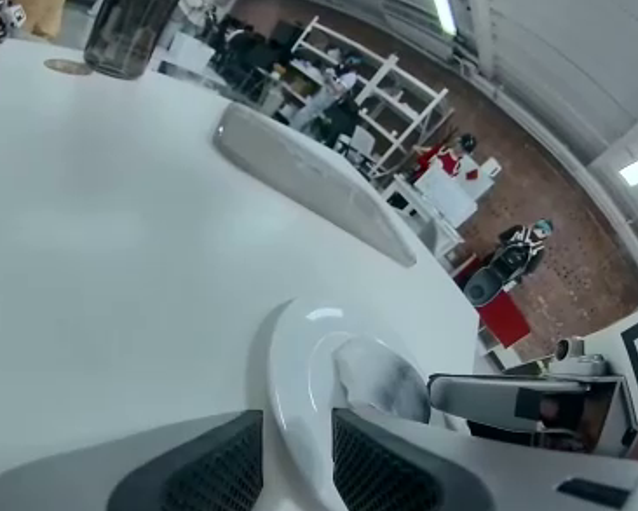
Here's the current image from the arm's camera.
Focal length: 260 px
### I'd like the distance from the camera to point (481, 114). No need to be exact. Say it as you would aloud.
three hundred thirty-seven centimetres

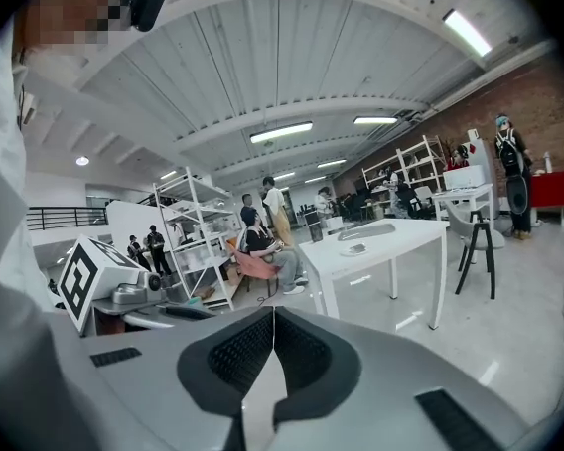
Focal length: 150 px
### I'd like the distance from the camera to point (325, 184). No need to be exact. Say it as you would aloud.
six hundred twelve centimetres

